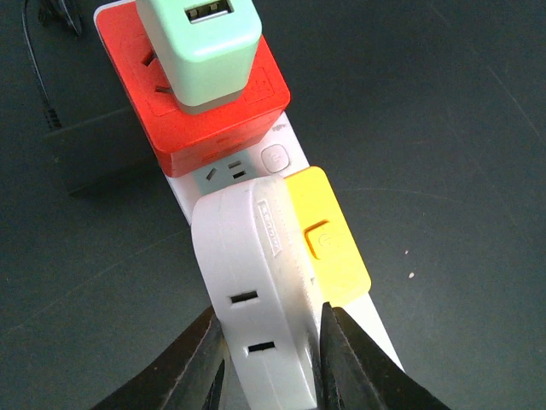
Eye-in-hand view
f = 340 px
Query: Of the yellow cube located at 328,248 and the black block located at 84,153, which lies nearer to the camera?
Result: yellow cube
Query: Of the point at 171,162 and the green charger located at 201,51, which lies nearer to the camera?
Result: green charger located at 201,51
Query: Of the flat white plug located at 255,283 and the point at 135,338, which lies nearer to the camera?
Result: flat white plug located at 255,283
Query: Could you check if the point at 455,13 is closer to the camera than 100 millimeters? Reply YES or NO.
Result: NO.
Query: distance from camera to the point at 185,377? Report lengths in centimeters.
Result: 6.4
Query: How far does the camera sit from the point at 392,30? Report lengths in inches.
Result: 10.2
